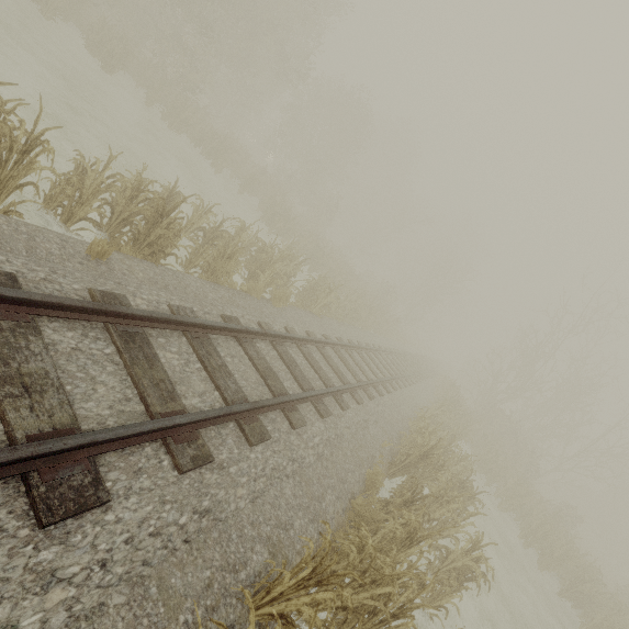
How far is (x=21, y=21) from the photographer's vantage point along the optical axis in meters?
13.3

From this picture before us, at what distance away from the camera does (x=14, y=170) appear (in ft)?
15.4

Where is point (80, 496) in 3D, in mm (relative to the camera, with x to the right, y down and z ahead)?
(-1725, 1353, 2627)

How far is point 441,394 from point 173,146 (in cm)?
2048

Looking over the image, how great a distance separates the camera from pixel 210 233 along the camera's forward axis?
10.0 m

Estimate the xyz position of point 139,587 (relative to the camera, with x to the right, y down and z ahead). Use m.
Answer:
(-1.33, 2.09, 2.67)

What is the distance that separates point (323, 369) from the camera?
8673 millimetres

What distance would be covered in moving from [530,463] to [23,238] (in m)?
29.5

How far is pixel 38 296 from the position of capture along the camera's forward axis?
3.42 metres

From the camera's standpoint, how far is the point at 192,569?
10.1 ft

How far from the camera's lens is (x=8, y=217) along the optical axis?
454cm

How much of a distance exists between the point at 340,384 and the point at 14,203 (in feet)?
23.4

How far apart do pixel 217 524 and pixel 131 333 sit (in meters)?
2.39

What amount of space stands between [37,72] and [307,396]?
1301 cm

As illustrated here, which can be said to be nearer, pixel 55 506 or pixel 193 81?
pixel 55 506

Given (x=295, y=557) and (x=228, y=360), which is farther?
(x=228, y=360)

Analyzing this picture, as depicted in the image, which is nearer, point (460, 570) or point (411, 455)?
point (460, 570)

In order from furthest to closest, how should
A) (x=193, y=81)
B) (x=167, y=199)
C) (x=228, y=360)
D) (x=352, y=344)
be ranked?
(x=193, y=81)
(x=352, y=344)
(x=167, y=199)
(x=228, y=360)

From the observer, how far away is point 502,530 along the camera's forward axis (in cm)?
1466

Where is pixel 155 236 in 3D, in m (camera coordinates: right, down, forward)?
(-2.88, -1.41, 6.54)

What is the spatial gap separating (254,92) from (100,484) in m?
31.9

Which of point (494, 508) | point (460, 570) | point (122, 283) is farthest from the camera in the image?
point (494, 508)

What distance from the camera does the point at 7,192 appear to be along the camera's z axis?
4735mm
